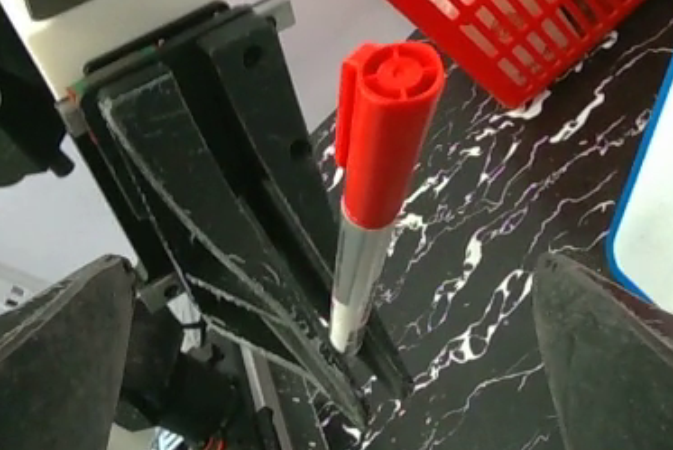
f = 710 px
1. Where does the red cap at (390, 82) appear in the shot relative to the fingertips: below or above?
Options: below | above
above
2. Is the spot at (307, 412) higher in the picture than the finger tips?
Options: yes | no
no
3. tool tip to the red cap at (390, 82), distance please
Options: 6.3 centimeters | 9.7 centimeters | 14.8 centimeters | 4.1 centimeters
6.3 centimeters
